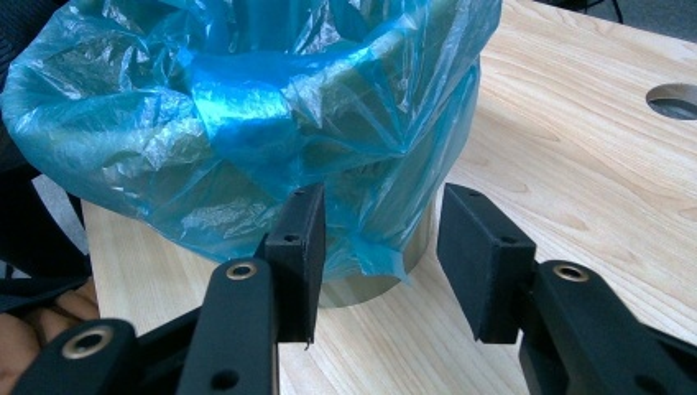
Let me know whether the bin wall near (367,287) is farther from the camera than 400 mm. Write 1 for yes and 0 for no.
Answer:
0
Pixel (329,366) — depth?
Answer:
roughly 243 mm
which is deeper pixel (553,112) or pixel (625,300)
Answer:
pixel (553,112)
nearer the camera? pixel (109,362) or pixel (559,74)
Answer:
pixel (109,362)
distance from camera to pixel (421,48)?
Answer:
roughly 89 mm
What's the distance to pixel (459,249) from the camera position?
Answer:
roughly 93 mm
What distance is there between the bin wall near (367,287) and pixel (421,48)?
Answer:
roughly 198 mm
